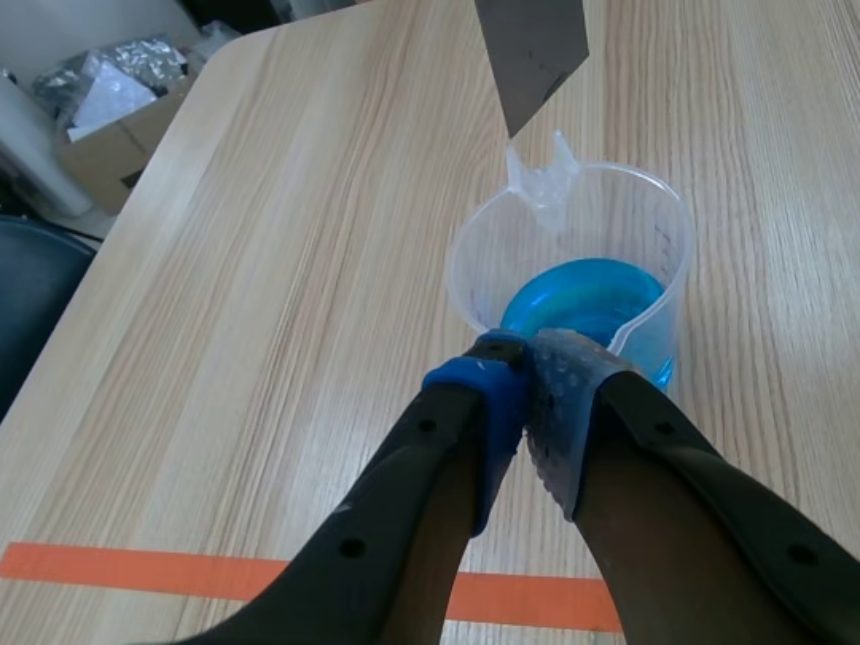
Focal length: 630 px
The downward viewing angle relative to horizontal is 47°.
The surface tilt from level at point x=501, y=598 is 0°.
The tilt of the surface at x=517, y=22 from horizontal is 88°.
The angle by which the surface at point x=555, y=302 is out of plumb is 66°.
